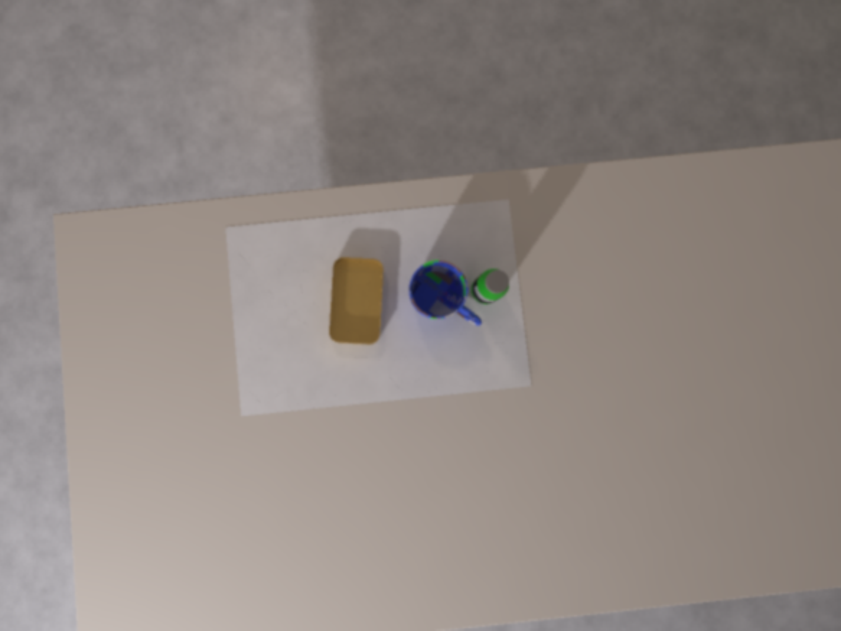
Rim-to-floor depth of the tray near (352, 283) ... 2 cm
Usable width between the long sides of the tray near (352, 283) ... 7 cm
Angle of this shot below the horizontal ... 85°
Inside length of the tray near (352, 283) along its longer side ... 12 cm
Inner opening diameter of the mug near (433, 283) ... 8 cm
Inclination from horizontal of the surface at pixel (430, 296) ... 0°
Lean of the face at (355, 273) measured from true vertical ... 90°
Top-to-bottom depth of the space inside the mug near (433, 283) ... 6 cm
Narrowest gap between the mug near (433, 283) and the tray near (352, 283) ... 4 cm
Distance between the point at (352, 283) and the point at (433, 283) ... 12 cm
